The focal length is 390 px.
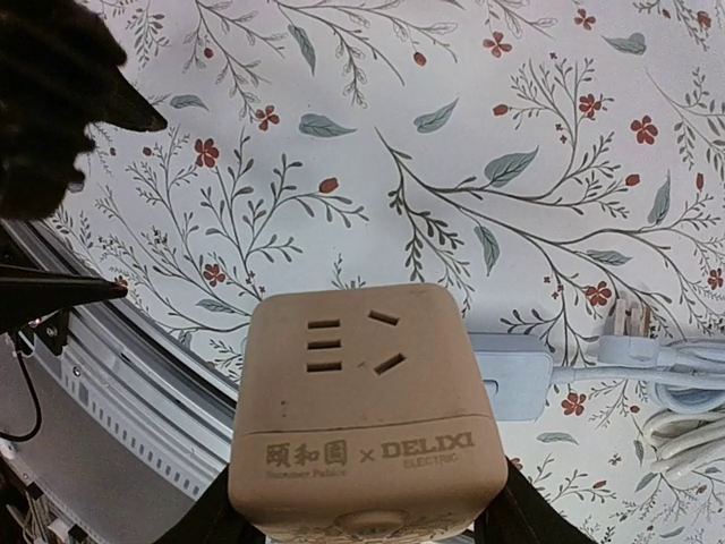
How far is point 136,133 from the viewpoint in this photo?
22.4 cm

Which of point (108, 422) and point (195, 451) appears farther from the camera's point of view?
point (108, 422)

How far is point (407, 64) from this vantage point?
18.2 centimetres

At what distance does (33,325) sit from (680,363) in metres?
0.542

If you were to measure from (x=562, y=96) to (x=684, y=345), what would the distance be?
170 mm

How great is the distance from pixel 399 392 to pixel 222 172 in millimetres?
189

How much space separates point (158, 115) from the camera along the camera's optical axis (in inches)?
5.47

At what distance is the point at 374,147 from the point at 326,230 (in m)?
0.053

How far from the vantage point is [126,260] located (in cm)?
25.1

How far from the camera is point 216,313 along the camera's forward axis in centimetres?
24.4

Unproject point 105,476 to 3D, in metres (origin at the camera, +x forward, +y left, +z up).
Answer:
(0.346, 0.309, -0.247)

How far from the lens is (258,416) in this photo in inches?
2.86

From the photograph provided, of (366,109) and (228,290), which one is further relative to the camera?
(228,290)

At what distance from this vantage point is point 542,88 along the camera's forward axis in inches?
6.74

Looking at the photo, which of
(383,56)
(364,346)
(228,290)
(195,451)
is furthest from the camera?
(195,451)

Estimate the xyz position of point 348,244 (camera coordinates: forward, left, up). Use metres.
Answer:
(0.214, 0.009, 0.014)

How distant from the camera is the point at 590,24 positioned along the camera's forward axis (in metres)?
0.154

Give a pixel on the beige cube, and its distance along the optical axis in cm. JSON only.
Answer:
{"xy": [368, 419], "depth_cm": 7.1}
